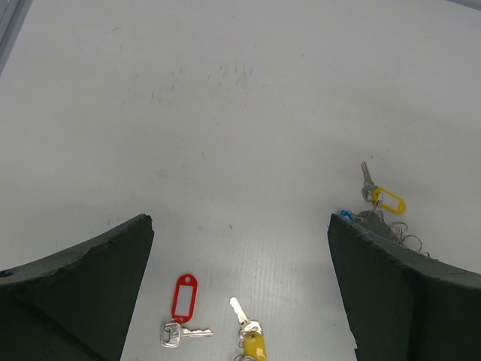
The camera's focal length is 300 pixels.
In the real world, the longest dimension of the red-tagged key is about 5.0 centimeters.
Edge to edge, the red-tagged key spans 2.1 centimeters.
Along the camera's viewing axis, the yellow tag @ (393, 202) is 37.9 centimeters out.
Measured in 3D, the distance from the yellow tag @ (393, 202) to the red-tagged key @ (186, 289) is 27.9 centimeters.
